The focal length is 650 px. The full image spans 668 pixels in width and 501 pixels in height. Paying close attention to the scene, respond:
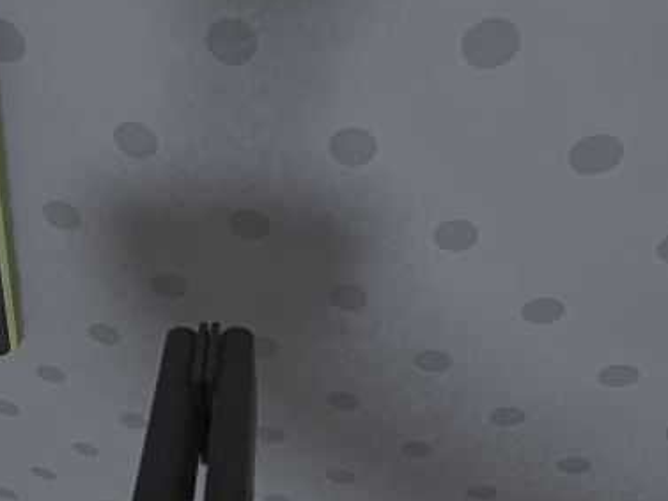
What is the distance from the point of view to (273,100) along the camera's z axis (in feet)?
0.54

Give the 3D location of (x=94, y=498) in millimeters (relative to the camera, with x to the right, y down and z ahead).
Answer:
(-126, 130, 340)

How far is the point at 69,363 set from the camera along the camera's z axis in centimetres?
25.5

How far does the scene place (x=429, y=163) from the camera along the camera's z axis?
17.6 cm

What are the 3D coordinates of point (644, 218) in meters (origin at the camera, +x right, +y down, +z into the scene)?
(0.081, -0.009, 0.185)

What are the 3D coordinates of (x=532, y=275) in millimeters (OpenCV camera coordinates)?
(58, 7, 203)

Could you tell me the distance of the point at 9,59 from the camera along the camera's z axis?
15.8 cm

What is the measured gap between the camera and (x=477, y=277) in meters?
0.20

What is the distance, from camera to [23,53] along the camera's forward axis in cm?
15.7

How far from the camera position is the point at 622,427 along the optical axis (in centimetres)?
25.5

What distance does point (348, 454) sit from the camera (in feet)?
0.94

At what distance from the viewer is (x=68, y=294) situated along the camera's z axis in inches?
8.83
